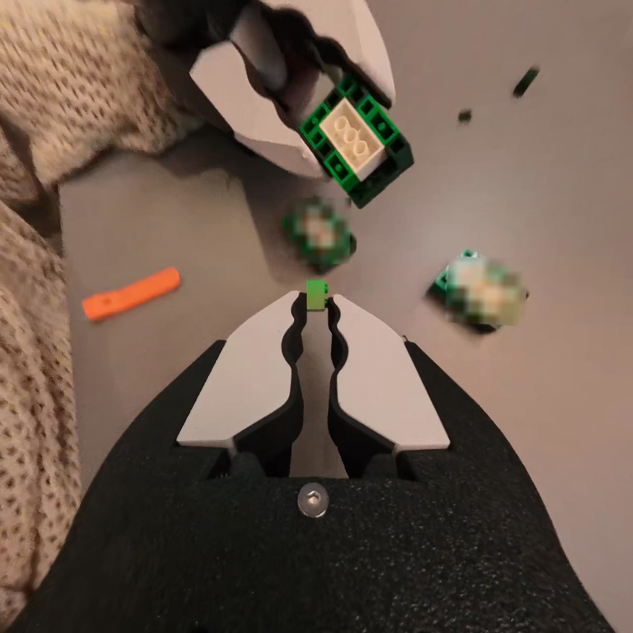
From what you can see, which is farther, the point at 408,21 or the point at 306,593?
the point at 408,21

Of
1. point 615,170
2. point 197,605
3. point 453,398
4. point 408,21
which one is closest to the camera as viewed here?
point 197,605

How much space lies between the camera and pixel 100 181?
24.0cm

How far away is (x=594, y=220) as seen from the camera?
188 millimetres

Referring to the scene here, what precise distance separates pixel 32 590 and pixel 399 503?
0.28 metres

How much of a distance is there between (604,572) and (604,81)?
0.34 metres

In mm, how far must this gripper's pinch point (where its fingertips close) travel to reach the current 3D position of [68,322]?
217

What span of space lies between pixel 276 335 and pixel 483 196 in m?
0.20

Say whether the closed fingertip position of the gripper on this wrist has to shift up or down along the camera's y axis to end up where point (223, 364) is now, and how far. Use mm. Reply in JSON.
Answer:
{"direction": "down", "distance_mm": 25}

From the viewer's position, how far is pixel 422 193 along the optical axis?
8.11 inches

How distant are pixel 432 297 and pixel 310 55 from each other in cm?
16.3

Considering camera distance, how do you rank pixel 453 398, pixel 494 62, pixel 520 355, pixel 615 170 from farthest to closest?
pixel 494 62
pixel 615 170
pixel 520 355
pixel 453 398

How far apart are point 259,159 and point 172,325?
157 millimetres

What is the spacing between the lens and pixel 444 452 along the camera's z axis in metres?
0.06

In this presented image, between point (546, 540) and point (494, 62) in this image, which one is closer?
point (546, 540)

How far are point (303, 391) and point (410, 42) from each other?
0.32 metres

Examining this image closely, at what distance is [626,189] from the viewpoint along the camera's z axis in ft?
0.62

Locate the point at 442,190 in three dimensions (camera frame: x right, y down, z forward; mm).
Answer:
(98, -97, 205)

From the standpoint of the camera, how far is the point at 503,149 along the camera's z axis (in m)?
0.21

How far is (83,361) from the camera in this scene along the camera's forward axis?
200 millimetres

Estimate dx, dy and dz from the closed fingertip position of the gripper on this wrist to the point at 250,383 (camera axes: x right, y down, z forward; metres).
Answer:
(-0.020, 0.029, -0.066)

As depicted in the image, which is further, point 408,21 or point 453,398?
point 408,21

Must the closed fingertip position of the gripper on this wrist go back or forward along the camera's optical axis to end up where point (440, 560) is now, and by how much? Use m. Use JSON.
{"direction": "back", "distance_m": 0.101}

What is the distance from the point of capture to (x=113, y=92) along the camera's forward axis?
0.21 meters

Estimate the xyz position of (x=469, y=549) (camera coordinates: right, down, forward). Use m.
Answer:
(0.025, 0.038, 0.043)

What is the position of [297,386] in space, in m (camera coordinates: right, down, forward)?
(-0.006, 0.020, 0.077)

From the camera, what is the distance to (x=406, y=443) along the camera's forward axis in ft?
0.21
